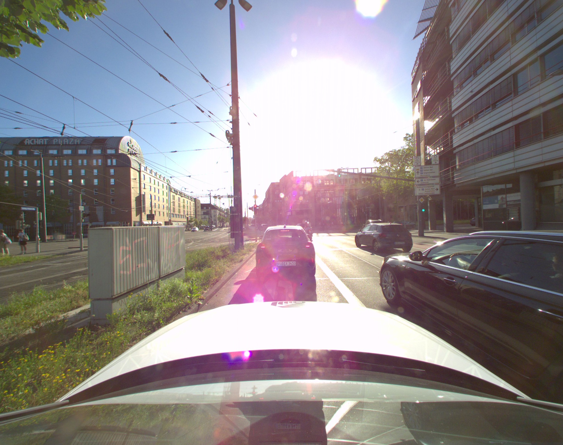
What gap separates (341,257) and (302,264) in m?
4.05

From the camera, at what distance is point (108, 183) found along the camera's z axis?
196 feet

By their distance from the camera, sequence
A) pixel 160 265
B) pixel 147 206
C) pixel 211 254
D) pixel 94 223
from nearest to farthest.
pixel 160 265 < pixel 211 254 < pixel 94 223 < pixel 147 206

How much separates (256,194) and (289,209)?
2400 inches

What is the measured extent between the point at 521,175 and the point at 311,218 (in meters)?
61.5

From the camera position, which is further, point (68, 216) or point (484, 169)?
point (68, 216)

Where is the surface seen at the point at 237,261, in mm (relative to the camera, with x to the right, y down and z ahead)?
(-1798, 1464, 7817)

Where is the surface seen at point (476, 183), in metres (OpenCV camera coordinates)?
(15.78, -3.12, 17.43)

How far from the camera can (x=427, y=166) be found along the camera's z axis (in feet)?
66.7

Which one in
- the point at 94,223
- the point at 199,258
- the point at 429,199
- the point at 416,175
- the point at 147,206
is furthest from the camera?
the point at 147,206

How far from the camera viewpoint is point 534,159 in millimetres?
12340

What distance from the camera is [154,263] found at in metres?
4.24

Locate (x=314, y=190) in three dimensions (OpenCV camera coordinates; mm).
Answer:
(10515, -10840, 75939)

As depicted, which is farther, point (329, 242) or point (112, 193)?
point (112, 193)

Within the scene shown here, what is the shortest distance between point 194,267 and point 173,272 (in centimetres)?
230

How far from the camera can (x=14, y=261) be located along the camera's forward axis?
39.1 feet

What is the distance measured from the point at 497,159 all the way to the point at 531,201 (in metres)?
3.44

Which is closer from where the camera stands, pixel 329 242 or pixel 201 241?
pixel 329 242

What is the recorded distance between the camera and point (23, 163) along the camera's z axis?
58630 mm

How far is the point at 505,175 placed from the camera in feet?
48.3

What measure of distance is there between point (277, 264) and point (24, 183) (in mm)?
90292

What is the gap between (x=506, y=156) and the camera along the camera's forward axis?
14.0 meters

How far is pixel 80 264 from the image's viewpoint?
10369 millimetres
